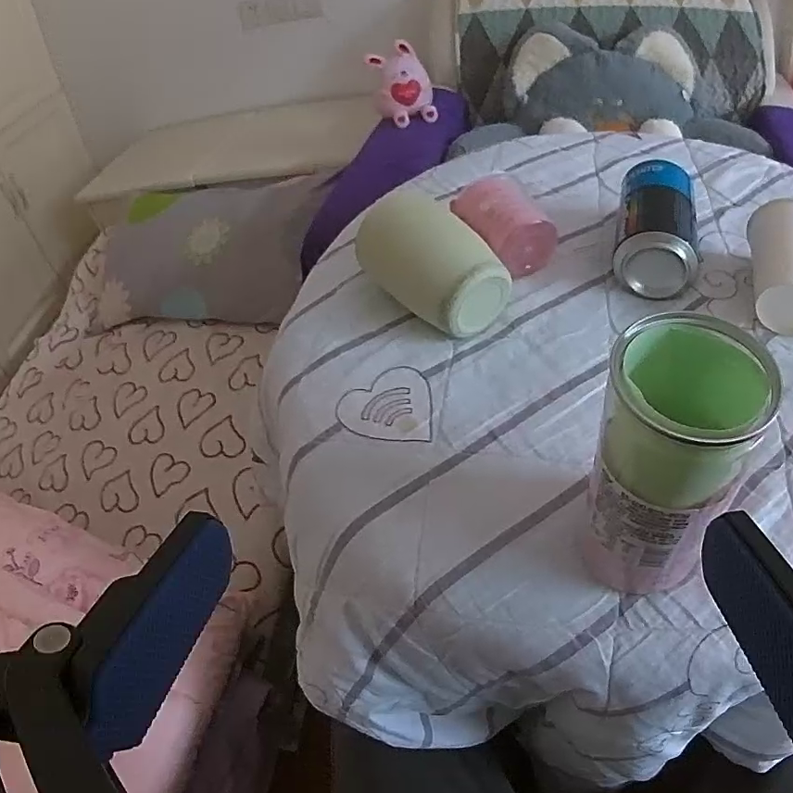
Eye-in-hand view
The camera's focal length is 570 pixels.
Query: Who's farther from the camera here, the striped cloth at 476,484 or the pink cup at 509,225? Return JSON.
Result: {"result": "pink cup"}
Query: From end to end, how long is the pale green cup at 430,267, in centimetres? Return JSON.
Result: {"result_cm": 12.5}
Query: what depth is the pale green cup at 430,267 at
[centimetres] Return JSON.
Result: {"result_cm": 38.2}
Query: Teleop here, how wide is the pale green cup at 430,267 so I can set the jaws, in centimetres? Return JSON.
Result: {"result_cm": 7.4}
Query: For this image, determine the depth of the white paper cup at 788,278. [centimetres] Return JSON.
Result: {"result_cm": 34.2}
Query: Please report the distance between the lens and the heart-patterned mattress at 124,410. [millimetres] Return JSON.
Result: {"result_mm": 990}
